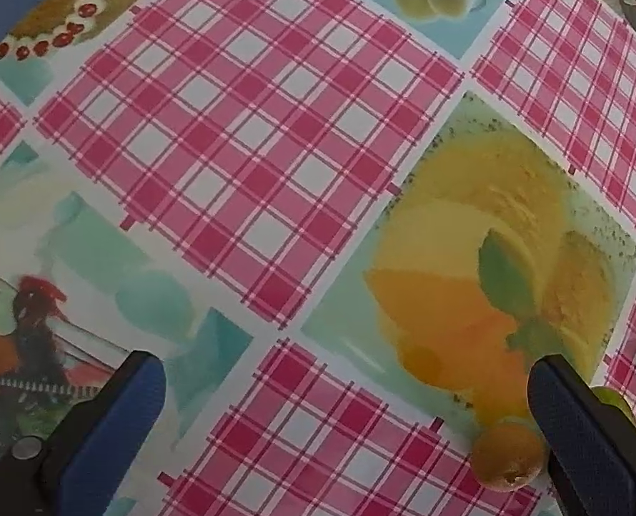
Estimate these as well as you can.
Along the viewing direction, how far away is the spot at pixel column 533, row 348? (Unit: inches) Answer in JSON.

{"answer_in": 5.8}

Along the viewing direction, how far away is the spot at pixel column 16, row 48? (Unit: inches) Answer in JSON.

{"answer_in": 5.3}

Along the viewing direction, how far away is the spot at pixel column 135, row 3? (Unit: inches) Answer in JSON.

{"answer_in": 5.7}

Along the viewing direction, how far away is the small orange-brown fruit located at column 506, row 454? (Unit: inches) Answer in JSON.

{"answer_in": 4.8}

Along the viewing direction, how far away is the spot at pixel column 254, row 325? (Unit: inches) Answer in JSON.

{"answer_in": 5.3}

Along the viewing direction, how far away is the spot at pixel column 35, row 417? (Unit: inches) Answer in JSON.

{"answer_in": 4.6}

